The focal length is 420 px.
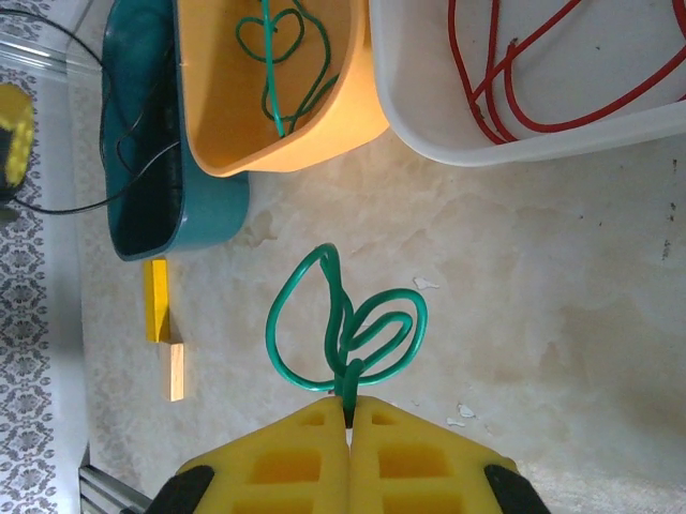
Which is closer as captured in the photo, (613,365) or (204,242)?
(613,365)

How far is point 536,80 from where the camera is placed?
193 millimetres

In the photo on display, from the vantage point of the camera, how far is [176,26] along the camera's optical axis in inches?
11.79

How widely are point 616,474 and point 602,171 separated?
12.8 cm

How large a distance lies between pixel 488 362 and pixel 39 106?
89.0 centimetres

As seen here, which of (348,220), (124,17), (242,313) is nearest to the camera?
(348,220)

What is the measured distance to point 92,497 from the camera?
65.7cm

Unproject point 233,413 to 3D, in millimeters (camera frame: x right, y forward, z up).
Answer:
(-99, 378, -137)

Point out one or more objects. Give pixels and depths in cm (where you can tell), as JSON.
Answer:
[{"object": "white tray", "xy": [450, 139], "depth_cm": 17.3}, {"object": "orange tray", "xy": [214, 107], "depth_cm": 30.4}, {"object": "looped green cable", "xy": [345, 375]}, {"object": "bench", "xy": [536, 321], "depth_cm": 19.8}]

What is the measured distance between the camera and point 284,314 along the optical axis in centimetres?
32.6

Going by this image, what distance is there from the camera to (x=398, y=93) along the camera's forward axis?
176 mm

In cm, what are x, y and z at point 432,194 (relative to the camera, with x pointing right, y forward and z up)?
(5.0, 23.6, 3.8)

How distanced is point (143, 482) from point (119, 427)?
3.66 inches

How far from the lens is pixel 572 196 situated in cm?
18.6

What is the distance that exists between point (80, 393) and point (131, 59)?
588 millimetres

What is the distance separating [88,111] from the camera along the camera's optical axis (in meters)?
0.656

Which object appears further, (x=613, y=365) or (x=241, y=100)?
(x=241, y=100)

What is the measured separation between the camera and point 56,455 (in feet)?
2.271
